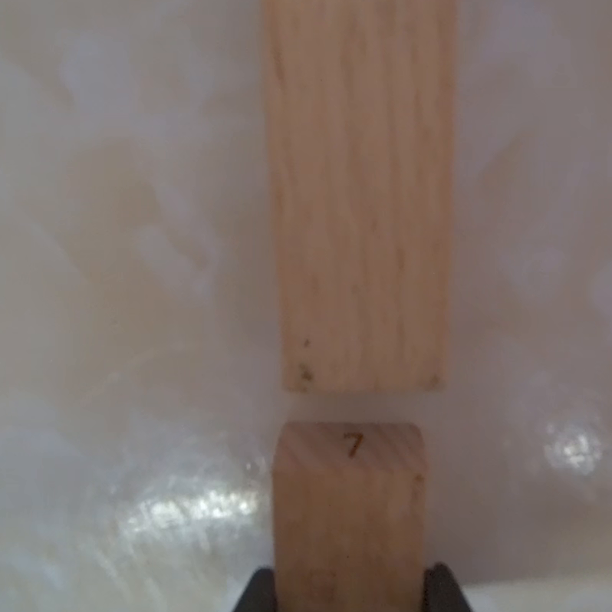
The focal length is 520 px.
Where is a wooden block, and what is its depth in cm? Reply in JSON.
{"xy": [347, 470], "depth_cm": 8.0}
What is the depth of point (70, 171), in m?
0.084
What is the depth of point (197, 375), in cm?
9.2
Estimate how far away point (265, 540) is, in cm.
10.0
